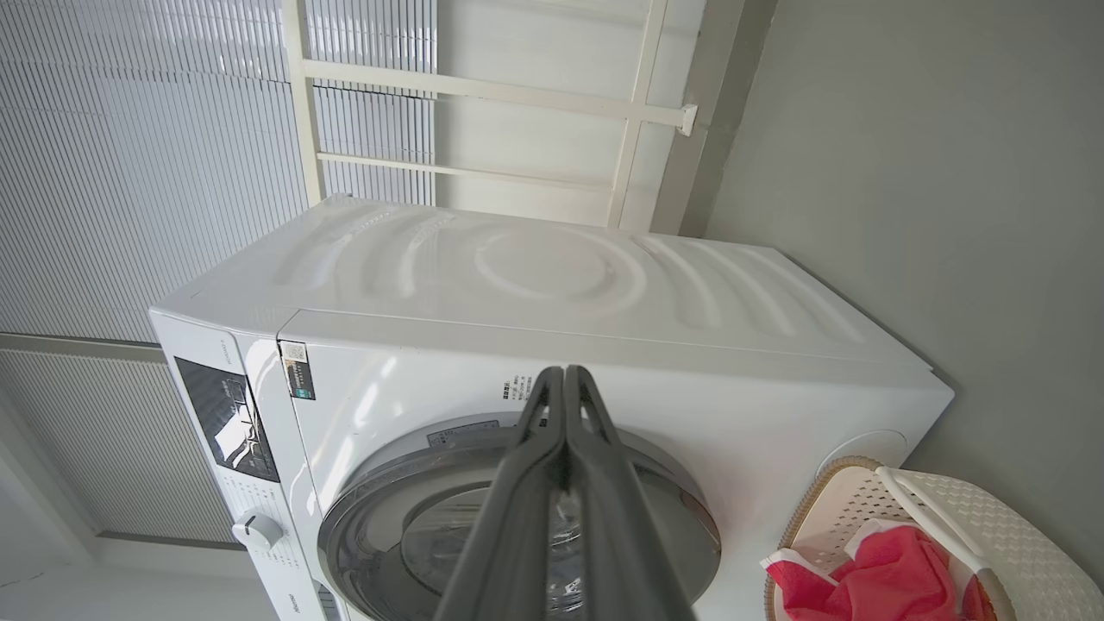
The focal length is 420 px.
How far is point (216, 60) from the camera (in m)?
1.058
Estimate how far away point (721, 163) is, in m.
1.117
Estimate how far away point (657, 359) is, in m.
0.435
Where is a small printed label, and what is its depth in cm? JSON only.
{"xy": [511, 391], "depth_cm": 43.7}
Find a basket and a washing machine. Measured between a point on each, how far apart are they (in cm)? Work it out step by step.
Basket: at (998, 546), depth ≈ 30.8 cm
Washing machine: at (362, 341), depth ≈ 41.0 cm
Offset in the image plane ≈ 55.4 cm
Depth offset = 41.0 - 30.8 = 10.2 cm
Distance = √(offset in the image plane² + depth offset²) = √(55.4² + 10.2²) = 56.3 cm
